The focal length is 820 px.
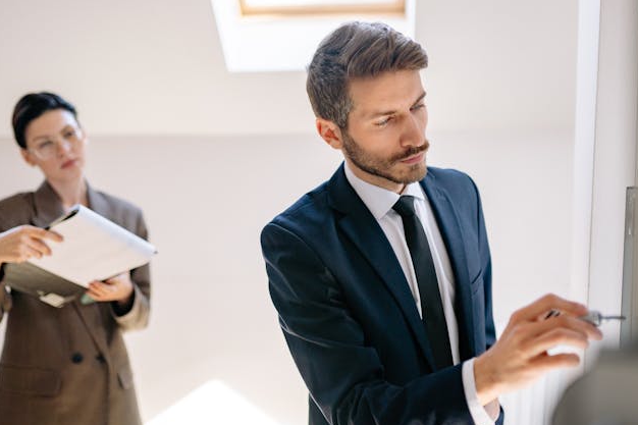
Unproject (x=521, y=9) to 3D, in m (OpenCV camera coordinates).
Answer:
(0.69, -0.69, 2.81)

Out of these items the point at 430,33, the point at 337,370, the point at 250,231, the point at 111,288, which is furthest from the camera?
the point at 250,231

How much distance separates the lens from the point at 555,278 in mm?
3306

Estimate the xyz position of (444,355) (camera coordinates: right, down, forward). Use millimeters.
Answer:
(185, 209, 1201)

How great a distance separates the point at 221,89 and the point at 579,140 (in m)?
1.68

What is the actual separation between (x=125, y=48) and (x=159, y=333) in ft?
4.08

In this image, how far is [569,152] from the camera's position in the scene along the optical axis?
324cm

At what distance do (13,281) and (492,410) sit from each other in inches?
58.2

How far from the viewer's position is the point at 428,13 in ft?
9.25

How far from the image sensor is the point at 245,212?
3.46m

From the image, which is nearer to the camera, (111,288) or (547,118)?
(111,288)

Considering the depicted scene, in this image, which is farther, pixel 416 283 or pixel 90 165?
pixel 90 165

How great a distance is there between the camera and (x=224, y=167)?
345 cm

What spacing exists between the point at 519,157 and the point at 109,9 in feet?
5.46

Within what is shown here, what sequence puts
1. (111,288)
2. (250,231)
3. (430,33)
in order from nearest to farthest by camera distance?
(111,288), (430,33), (250,231)

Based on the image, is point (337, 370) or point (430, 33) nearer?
point (337, 370)

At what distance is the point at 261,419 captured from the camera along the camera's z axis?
3545 mm

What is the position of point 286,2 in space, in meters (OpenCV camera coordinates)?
(-0.13, -0.82, 3.18)

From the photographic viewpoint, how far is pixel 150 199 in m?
3.50

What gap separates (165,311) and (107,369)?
47.9 inches

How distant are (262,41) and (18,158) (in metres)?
1.22

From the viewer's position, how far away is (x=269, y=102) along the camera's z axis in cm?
325

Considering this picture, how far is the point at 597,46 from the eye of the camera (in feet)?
5.12
